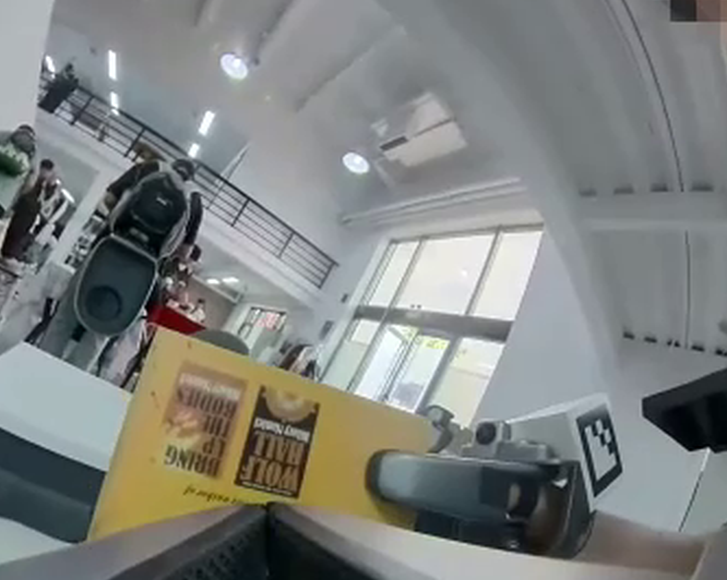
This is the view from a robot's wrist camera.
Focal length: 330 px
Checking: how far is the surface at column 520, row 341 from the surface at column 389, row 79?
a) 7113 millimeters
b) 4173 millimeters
b
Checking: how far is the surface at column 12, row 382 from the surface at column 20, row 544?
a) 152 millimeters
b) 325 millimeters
b
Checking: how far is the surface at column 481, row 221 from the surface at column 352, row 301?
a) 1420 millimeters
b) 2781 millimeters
b
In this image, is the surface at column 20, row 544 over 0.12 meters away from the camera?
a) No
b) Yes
b
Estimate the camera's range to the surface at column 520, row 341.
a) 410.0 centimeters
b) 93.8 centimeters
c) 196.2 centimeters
a
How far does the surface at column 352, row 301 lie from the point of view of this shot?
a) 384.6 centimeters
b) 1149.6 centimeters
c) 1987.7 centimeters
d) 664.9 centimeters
d
